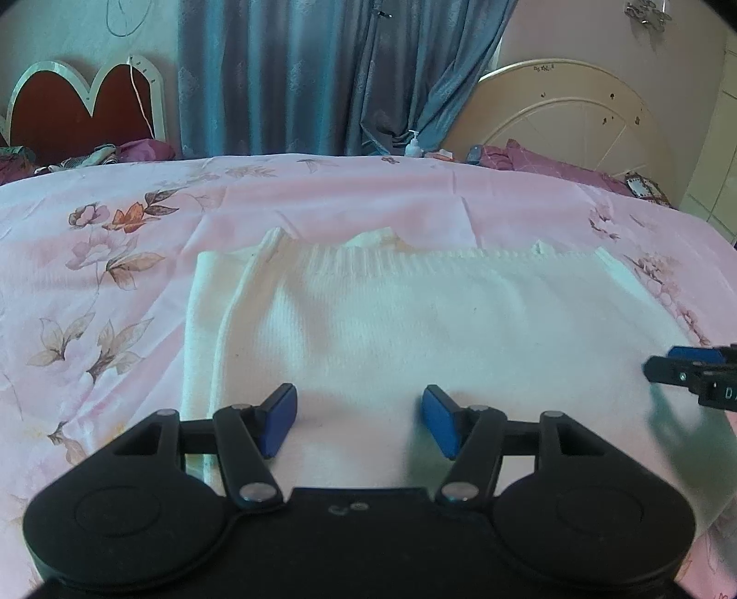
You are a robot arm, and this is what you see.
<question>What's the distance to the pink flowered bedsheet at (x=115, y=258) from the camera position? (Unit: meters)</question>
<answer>About 0.220 meters.</answer>
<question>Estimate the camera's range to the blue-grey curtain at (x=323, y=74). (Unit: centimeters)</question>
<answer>About 111.0 centimeters.</answer>
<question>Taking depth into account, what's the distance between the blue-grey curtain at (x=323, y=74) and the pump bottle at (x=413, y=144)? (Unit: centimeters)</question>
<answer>About 46.9 centimeters.</answer>
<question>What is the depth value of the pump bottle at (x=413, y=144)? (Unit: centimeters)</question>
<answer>About 124.0 centimeters.</answer>
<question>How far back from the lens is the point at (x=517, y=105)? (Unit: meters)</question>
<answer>About 1.260 meters.</answer>
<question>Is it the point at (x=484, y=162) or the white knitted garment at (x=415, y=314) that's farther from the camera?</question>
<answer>The point at (x=484, y=162).</answer>
